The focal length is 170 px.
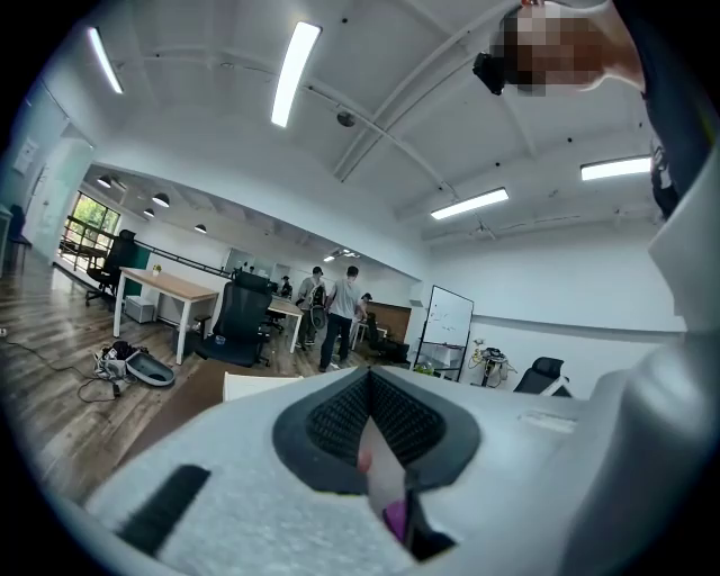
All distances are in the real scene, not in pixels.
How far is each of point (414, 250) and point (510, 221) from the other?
7.137 feet

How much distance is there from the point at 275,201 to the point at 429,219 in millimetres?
3116

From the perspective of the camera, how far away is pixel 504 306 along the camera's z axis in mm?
2555

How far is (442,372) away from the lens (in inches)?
106.96

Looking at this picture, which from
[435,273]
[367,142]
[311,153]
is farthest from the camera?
[435,273]

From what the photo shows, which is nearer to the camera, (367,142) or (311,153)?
(367,142)

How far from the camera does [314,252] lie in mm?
5930

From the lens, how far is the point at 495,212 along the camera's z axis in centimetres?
255.2

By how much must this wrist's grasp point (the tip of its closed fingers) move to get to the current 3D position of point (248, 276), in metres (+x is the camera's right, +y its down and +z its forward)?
(-1.283, -0.146, 1.512)

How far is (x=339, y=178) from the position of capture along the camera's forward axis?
120.06 inches

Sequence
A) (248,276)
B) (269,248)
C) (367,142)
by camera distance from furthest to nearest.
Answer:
(269,248), (367,142), (248,276)

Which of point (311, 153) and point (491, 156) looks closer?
point (491, 156)

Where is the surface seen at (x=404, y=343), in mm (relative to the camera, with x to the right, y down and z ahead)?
(982, 1521, 4192)

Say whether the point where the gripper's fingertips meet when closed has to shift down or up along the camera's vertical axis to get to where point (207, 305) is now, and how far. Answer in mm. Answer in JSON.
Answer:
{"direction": "down", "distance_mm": 229}

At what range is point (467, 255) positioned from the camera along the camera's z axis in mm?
3439

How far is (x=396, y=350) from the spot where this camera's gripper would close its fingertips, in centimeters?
392.9

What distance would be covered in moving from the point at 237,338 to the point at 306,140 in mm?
3258

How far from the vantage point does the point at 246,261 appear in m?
5.604

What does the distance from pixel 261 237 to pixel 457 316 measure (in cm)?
633.6

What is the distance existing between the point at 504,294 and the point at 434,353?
1696 mm

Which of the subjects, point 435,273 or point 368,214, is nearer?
point 368,214

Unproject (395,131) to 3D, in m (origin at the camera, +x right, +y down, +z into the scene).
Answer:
(0.393, -2.078, 1.816)

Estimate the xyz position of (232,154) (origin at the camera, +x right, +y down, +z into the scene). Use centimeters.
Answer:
(-233.2, -227.1, 206.3)

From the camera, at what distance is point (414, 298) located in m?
4.226

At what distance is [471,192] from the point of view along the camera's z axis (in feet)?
8.061

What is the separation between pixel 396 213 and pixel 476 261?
81.87 inches

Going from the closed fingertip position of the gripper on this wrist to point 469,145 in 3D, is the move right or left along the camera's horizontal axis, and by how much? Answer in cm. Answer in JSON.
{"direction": "right", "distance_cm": 141.4}
